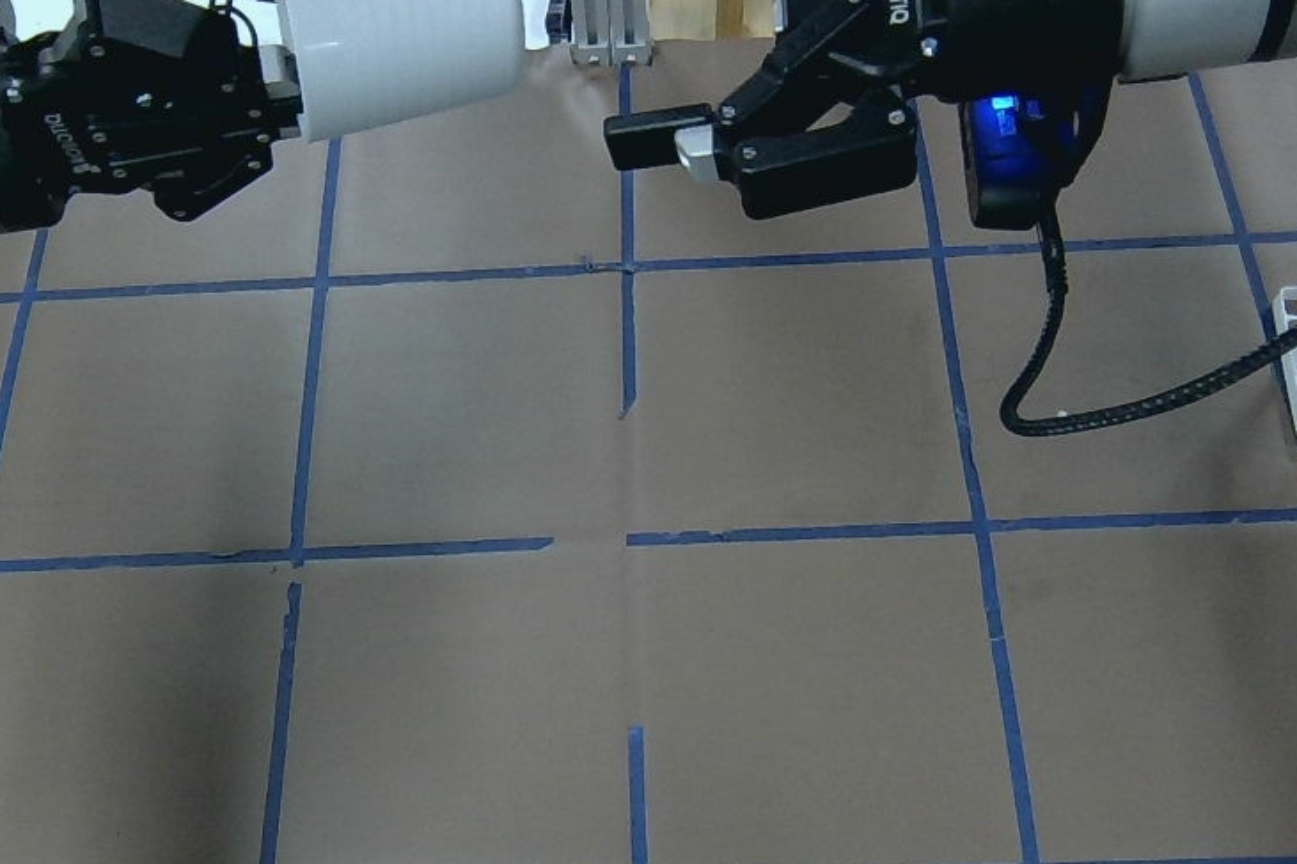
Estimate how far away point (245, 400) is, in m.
0.95
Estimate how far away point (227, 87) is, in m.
0.46
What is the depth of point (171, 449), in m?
0.94
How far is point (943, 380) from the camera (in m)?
0.92
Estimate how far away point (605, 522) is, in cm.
89.2
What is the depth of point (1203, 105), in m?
1.02
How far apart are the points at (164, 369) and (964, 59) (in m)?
0.72
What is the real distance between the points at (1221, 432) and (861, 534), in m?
0.28
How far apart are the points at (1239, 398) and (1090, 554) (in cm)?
17.5
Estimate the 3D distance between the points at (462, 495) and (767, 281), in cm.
29.6
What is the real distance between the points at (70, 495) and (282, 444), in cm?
16.2
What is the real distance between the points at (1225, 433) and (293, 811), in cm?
70.7
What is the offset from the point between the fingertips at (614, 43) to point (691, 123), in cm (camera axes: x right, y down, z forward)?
2.6, 4.1, -3.3
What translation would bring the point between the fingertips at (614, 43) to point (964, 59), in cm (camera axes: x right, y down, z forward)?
11.5, 2.3, -4.3
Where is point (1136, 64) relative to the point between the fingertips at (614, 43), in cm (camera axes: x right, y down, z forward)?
17.3, 2.4, -4.2
